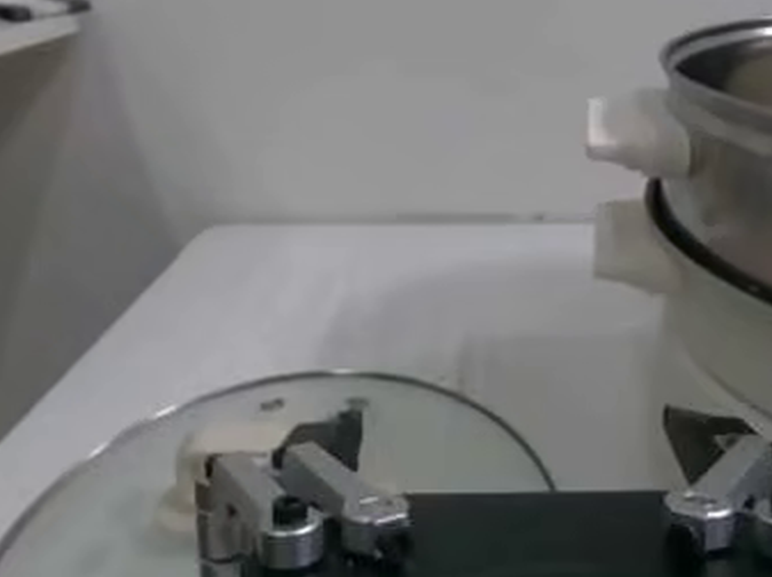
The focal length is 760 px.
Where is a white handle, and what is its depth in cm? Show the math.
Location: (635, 131)
Edge pixels: (587, 133), (686, 133)
Size in the image = 686 - 587 = 99 px
Actual size ~ 4.4 cm
Distance from the camera = focal length * actual size / size in the image = 760 * 4.4 / 99 = 33.8 cm
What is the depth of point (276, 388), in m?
0.492
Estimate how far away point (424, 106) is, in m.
0.698
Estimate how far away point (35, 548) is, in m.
0.382
